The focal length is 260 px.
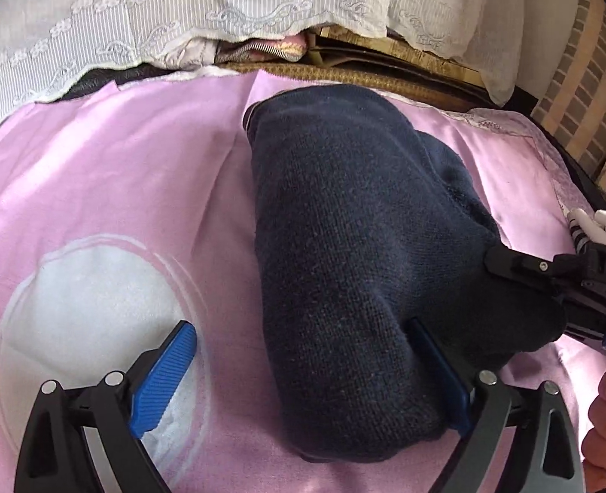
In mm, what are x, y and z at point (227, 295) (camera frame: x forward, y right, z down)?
(133, -39, 25)

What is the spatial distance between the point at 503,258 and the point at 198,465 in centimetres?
18.5

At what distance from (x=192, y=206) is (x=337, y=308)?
0.131 metres

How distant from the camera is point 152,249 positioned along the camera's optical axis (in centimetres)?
14.3

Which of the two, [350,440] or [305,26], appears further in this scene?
[305,26]

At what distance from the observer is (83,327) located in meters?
0.100

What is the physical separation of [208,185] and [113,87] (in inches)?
11.17

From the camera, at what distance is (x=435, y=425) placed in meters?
0.066

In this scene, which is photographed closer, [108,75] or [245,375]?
[245,375]

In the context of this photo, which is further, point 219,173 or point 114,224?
point 219,173

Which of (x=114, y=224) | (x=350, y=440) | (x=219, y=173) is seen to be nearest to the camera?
(x=350, y=440)

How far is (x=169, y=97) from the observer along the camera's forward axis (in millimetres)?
262

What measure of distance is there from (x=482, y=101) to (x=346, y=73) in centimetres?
36.5

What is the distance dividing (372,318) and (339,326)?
0.012 metres

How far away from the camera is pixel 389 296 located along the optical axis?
0.096m

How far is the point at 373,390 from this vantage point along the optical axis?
7.3cm

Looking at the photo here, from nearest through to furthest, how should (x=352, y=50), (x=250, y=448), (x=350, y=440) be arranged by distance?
(x=350, y=440), (x=250, y=448), (x=352, y=50)

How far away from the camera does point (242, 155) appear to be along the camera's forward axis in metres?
0.210

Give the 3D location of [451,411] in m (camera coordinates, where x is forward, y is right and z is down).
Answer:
(0.067, 0.051, 0.056)

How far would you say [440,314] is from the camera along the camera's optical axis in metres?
0.113

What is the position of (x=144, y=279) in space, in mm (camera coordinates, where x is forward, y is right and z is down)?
(129, -89, 18)

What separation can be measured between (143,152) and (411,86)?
0.507 meters

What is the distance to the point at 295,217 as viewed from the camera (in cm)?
10.8
